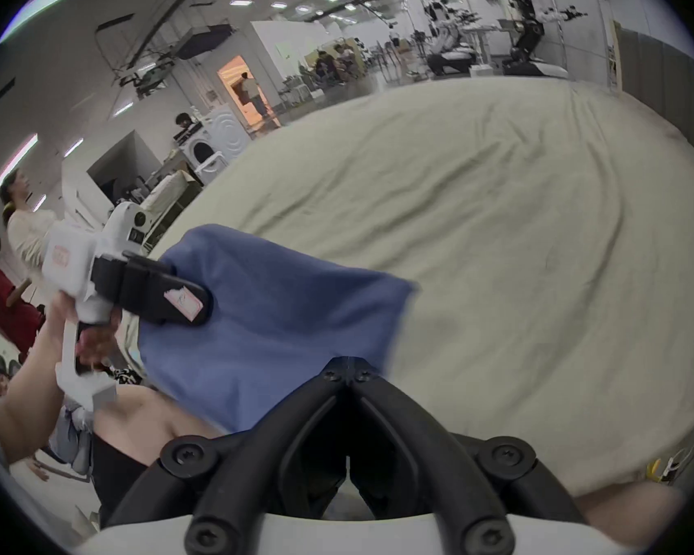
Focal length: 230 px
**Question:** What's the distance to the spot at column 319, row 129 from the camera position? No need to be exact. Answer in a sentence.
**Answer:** The z-distance from the camera to the spot at column 319, row 129 is 25 in.

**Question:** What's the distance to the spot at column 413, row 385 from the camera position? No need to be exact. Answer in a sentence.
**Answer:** The z-distance from the camera to the spot at column 413, row 385 is 6 in.

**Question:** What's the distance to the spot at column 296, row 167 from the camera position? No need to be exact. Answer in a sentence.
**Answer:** The z-distance from the camera to the spot at column 296, row 167 is 19 in.

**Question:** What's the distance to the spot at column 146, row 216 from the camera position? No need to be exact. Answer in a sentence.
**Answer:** The z-distance from the camera to the spot at column 146, row 216 is 44 in.

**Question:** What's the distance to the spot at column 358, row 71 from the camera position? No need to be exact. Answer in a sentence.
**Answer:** The z-distance from the camera to the spot at column 358, row 71 is 181 in.

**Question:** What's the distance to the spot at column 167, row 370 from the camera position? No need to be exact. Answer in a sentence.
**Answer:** The z-distance from the camera to the spot at column 167, row 370 is 6 in.

